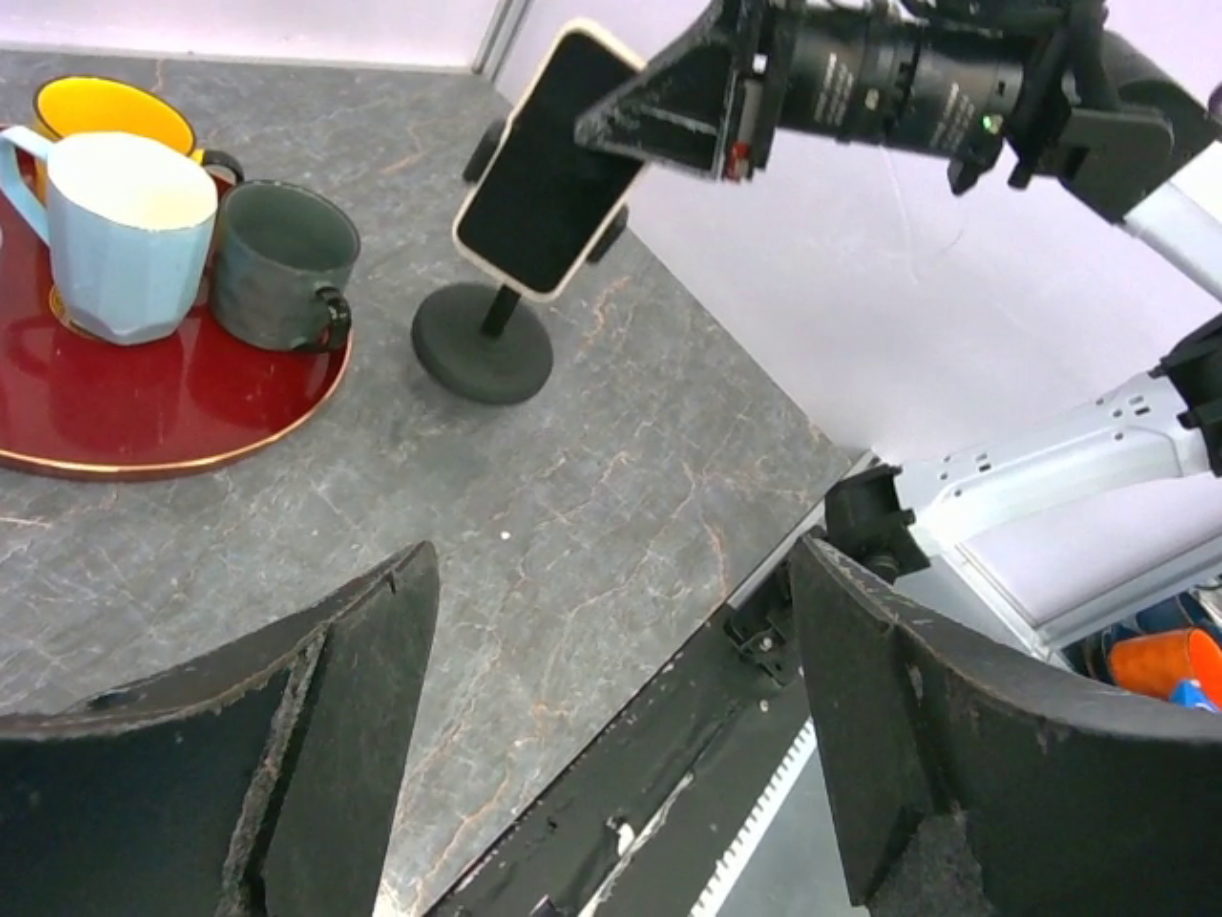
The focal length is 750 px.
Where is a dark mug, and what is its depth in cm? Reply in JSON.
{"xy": [287, 243], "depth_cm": 54.0}
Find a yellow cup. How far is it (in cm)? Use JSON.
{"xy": [69, 104], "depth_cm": 47.4}
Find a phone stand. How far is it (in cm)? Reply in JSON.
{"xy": [482, 342], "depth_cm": 58.1}
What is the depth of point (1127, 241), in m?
0.691
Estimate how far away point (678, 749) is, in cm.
52.4
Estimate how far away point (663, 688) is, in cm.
55.0
